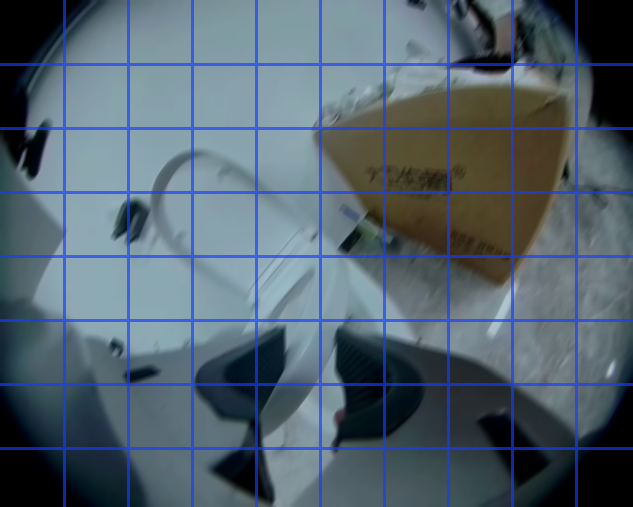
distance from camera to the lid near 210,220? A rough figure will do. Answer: 42 cm
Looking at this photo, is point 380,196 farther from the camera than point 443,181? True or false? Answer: True
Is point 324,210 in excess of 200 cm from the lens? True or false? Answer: False
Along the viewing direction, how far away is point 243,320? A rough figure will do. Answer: 88 cm
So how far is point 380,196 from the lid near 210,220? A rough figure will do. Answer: 69 cm
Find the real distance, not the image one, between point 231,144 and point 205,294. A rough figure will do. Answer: 74 cm
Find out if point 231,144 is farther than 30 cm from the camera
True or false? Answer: True
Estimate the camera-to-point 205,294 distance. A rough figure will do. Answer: 70 cm
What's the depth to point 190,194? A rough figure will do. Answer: 38 cm
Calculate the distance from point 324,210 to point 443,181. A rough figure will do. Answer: 57 cm
